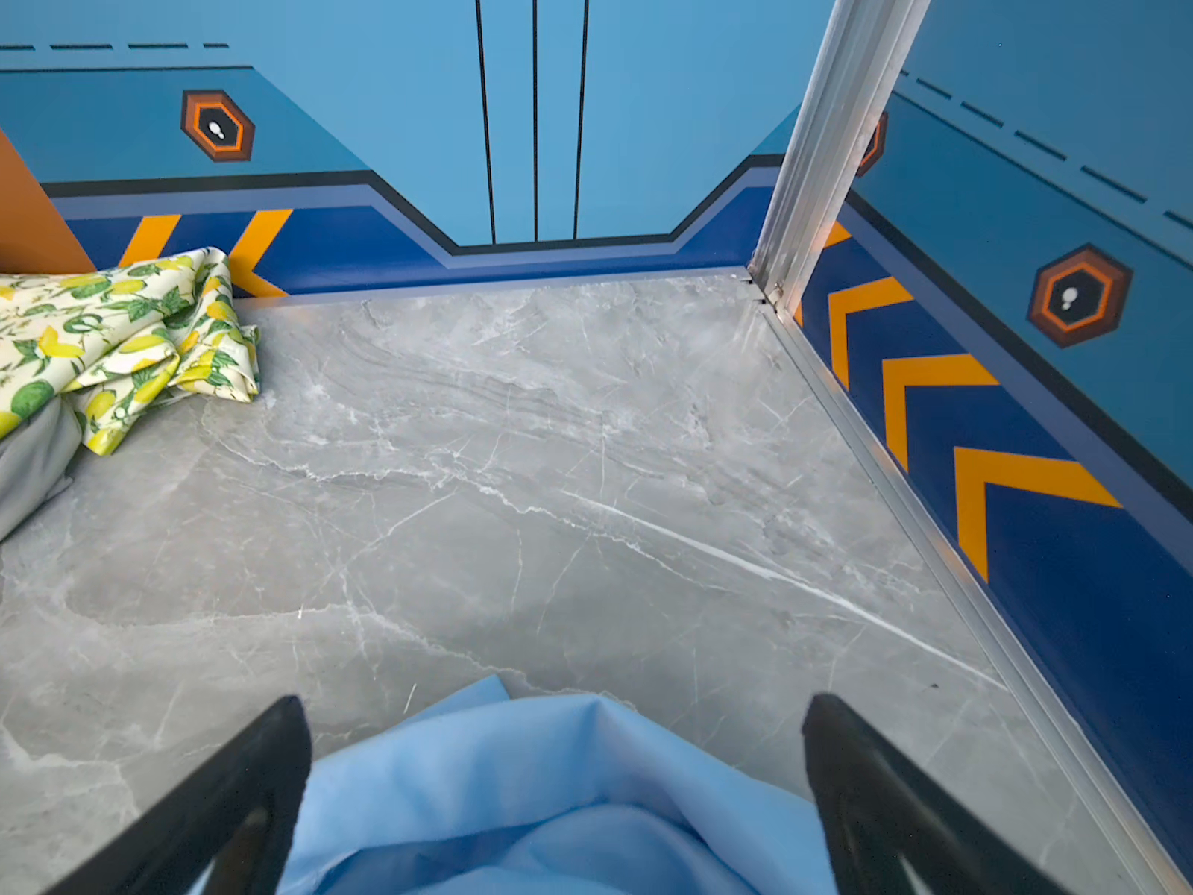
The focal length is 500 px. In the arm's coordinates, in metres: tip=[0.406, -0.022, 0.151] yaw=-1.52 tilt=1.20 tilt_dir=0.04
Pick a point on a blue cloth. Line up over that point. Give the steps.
Blue cloth: pixel (545, 793)
Spot straight below the gripper: (546, 790)
Error right in the image ≈ -0.001 m
Error up in the image ≈ -0.001 m
Image right, in the arm's axes = (cos(yaw), sin(yaw)) = (cos(-1.52), sin(-1.52)) = (0.051, -0.999)
Image up, in the arm's axes = (-sin(yaw), cos(yaw)) = (0.999, 0.051)
Move = error right × image right + error up × image up = -0.001 × (0.051, -0.999) + (-0.001) × (0.999, 0.051) = (-0.001, 0.001) m
Goal = tip + move = (0.406, -0.022) + (-0.001, 0.001) = (0.405, -0.021) m
Distance to move = √((-0.001)² + 0.001²) = 0.001 m
Lined up to begin with (within 0.02 m)? 0.001 < 0.02, so yes
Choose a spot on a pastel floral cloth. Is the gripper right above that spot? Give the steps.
Pastel floral cloth: pixel (133, 337)
Spot straight below the gripper: (546, 790)
Error right in the image ≈ -0.267 m
Error up in the image ≈ 0.237 m
Image right, in the arm's axes = (cos(yaw), sin(yaw)) = (cos(-1.52), sin(-1.52)) = (0.051, -0.999)
Image up, in the arm's axes = (-sin(yaw), cos(yaw)) = (0.999, 0.051)
Move = error right × image right + error up × image up = -0.267 × (0.051, -0.999) + 0.237 × (0.999, 0.051) = (0.223, 0.279) m
Goal = tip + move = (0.406, -0.022) + (0.223, 0.279) = (0.629, 0.257) m
Distance to move = √(0.223² + 0.279²) = 0.357 m
Lined up (within 0.02 m)? 0.357 ≥ 0.02, so no
